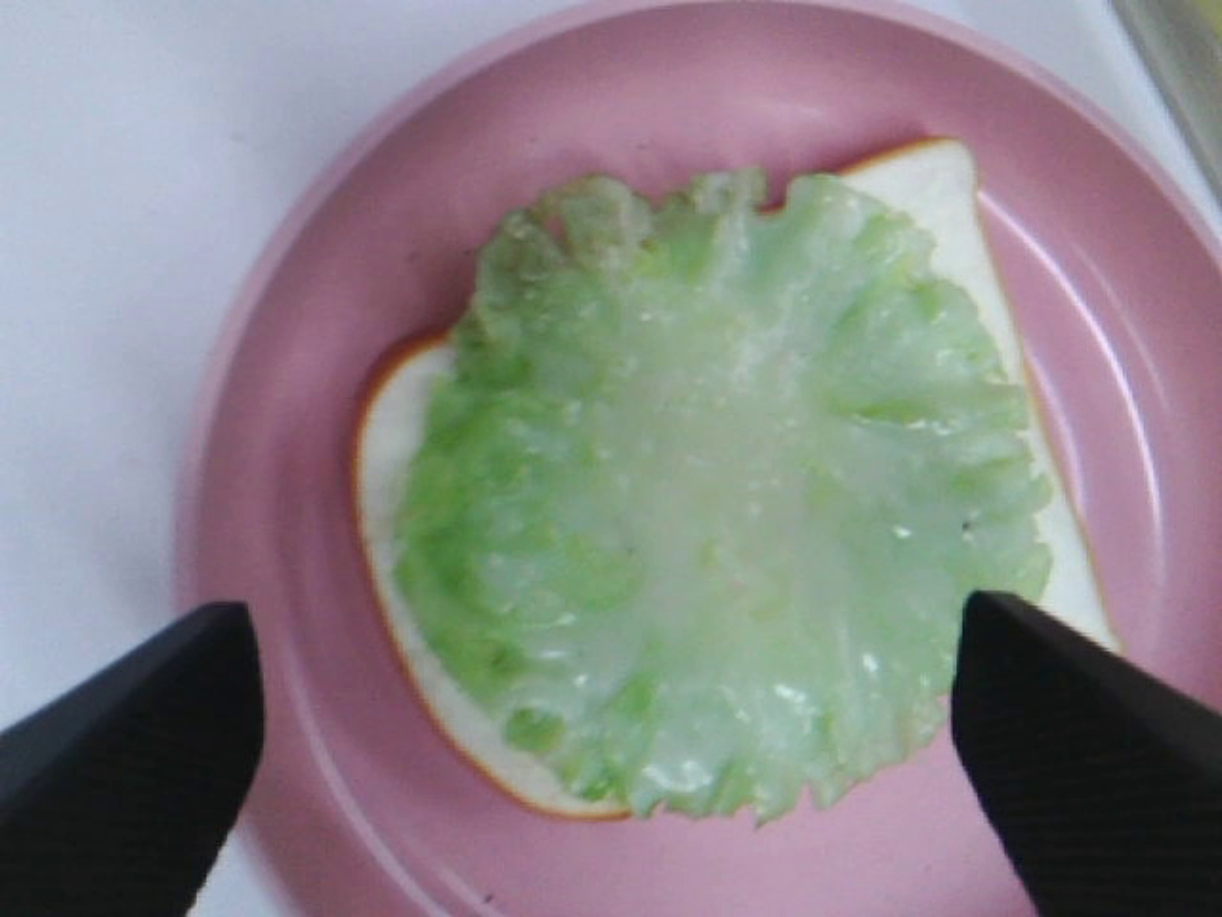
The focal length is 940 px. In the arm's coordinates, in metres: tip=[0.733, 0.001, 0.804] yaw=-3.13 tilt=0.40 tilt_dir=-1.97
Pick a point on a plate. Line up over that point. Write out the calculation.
Plate: at (375, 822)
Where the gripper would land: (561, 600)
Offset right in the image ≈ -0.030 m
Offset up in the image ≈ -0.043 m
Image right, in the arm's axes = (cos(yaw), sin(yaw)) = (cos(-3.13), sin(-3.13)) = (-1.000, -0.012)
Image up, in the arm's axes = (-sin(yaw), cos(yaw)) = (0.012, -1.000)
Move = offset right · image right + offset up · image up = -0.030 · (-1.000, -0.012) + (-0.043) · (0.012, -1.000) = (0.029, 0.043) m
Goal = tip + move = (0.733, 0.001) + (0.029, 0.043) = (0.762, 0.044) m
Distance to move = √(0.029² + 0.043²) = 0.052 m
Lined up before the move (within 0.02 m)? 0.052 ≥ 0.02, so no
